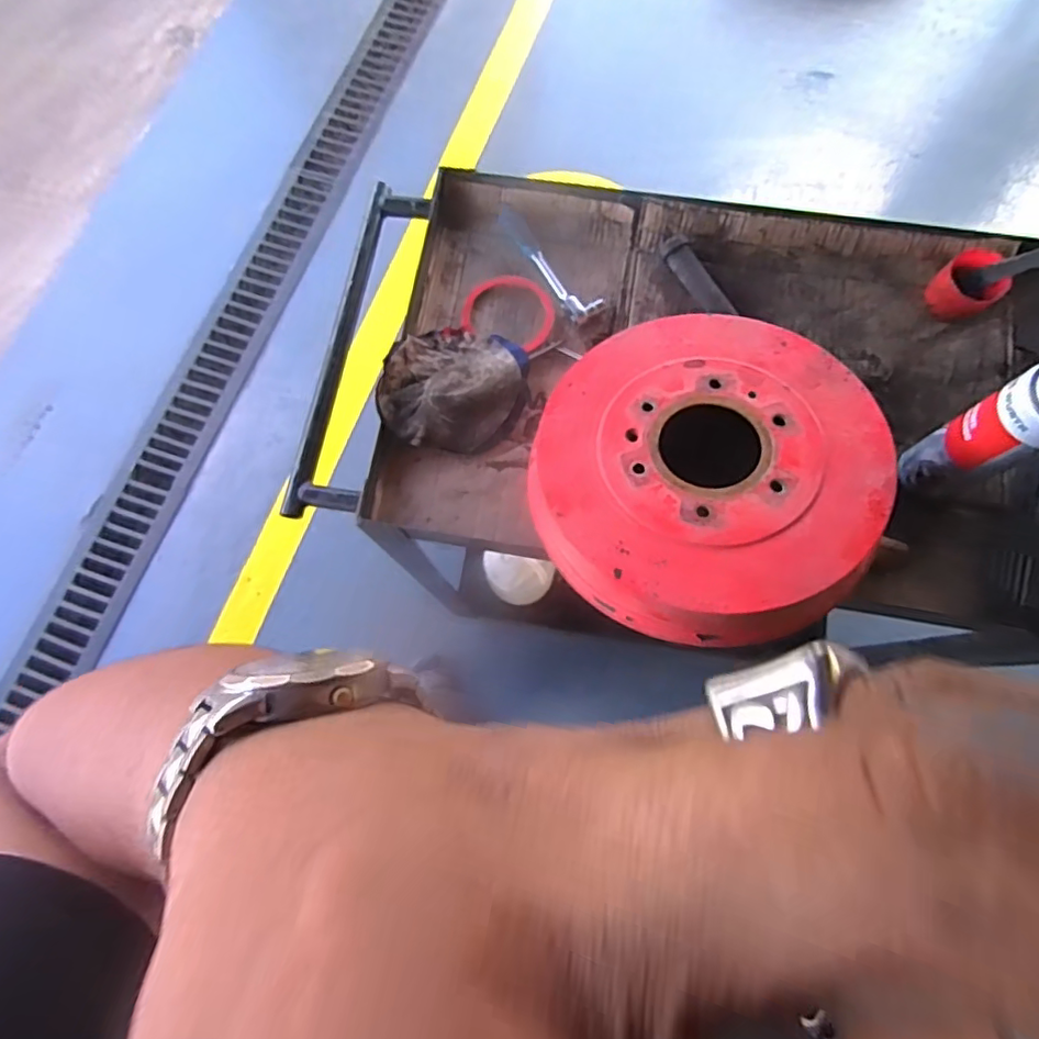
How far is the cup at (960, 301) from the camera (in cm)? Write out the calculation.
Edges: (923, 299), (1003, 259)
Actual span across the line of sight ≈ 10.2 cm
Apparent span = √((1003 − 923)² + (299 − 259)²) = 89 px
Focal length ≈ 620 px
Depth = focal length × actual span / apparent span = 620 × 10.2 / 89 = 71.1 cm
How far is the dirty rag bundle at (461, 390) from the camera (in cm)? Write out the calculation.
Edges: (374, 391), (526, 390)
Actual span across the line of sight ≈ 17.2 cm
Apparent span = √((526 − 374)² + (391 − 390)²) = 152 px
Depth = focal length × actual span / apparent span = 620 × 17.2 / 152 = 70.2 cm
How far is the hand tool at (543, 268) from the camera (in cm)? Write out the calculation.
Edges: (498, 215), (598, 314)
Actual span across the line of sight ≈ 16.9 cm
Apparent span = √((598 − 498)² + (314 − 215)²) = 141 px
Depth = focal length × actual span / apparent span = 620 × 16.9 / 141 = 74.3 cm
